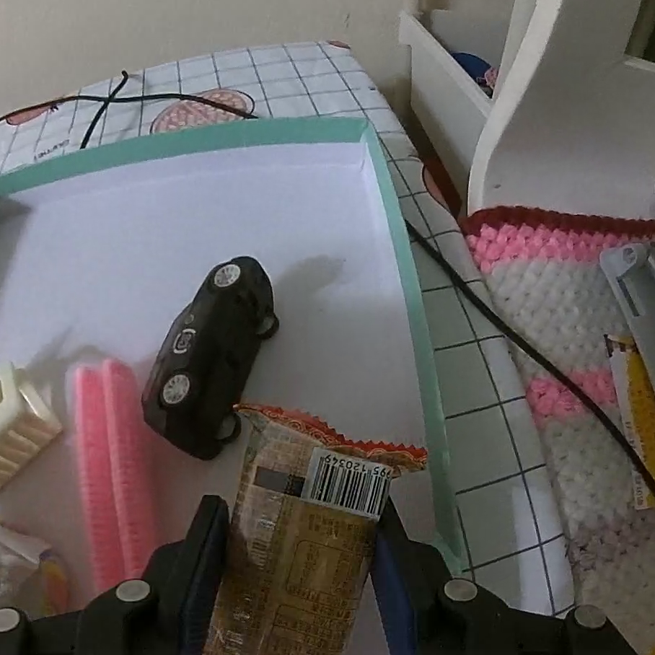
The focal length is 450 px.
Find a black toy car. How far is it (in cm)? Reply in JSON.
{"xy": [200, 372], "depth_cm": 13.8}
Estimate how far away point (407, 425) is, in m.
0.159
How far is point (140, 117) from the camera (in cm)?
25.6
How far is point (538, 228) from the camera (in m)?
0.189
